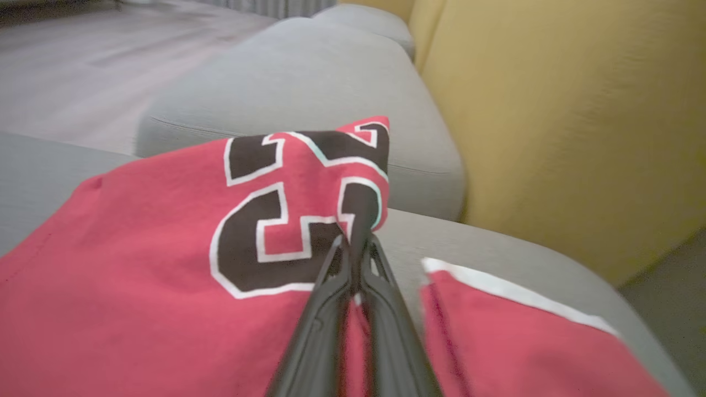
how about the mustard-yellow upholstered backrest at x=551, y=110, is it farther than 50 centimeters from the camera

No.

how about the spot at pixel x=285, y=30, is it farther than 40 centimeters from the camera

Yes.

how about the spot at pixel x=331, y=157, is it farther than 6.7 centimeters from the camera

Yes.

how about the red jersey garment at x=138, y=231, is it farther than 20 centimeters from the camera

No.

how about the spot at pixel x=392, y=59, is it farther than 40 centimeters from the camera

Yes.

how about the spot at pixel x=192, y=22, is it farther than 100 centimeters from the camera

Yes.

